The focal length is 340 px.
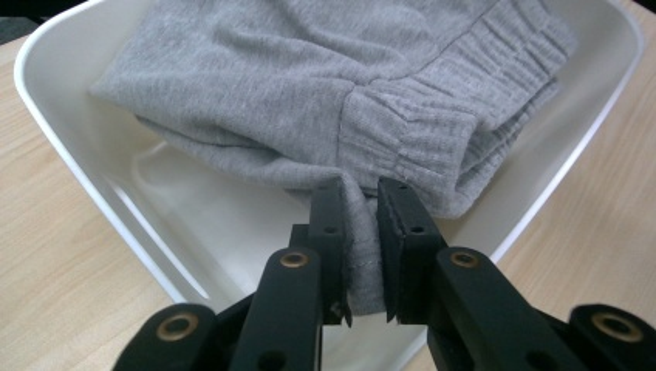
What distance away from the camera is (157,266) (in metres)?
0.107

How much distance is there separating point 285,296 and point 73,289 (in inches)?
7.34

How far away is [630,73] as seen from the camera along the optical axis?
0.170m

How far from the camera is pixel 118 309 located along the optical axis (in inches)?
7.23

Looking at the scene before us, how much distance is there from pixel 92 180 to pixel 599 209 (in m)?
0.312

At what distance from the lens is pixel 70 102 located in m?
0.158

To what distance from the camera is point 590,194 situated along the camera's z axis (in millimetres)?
250

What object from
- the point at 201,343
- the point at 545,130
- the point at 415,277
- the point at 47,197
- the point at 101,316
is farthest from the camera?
the point at 545,130

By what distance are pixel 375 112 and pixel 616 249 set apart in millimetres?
232

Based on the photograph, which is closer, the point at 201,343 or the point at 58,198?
the point at 201,343

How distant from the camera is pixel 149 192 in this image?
21.5 centimetres

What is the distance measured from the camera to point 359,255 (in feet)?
0.298

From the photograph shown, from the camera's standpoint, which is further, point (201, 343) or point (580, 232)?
point (580, 232)

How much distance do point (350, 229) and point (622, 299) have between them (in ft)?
0.754

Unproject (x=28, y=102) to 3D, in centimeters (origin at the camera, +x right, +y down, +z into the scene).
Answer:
(-11.4, -3.1, 12.7)

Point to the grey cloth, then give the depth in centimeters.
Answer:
(361,232), 9.5 centimeters

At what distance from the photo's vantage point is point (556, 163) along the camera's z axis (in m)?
0.153

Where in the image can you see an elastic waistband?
(432,116)

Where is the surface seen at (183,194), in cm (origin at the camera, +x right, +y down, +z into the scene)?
(-9.3, 0.6, 21.7)
